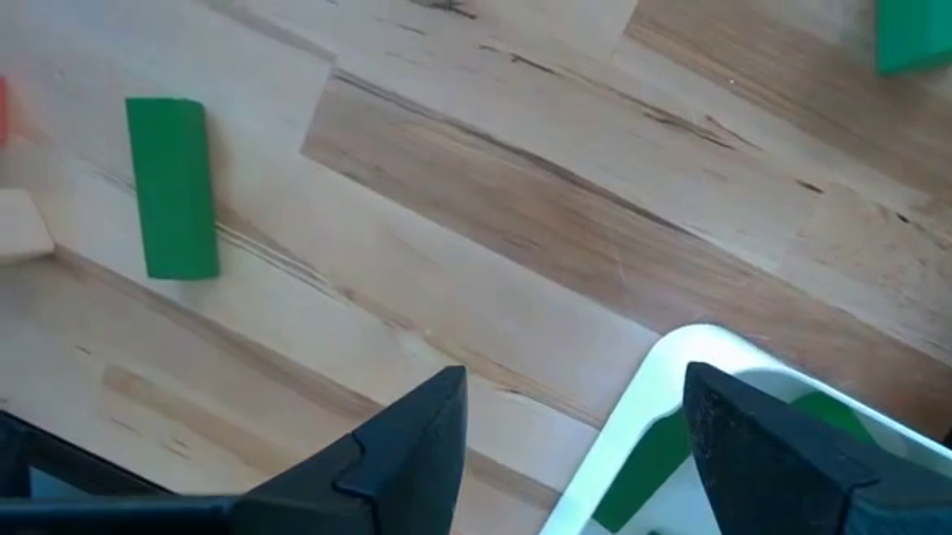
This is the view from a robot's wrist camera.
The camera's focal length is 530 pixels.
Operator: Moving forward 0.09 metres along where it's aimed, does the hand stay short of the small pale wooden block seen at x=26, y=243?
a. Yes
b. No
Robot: a
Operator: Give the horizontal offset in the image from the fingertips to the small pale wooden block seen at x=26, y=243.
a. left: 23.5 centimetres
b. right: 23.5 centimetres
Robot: a
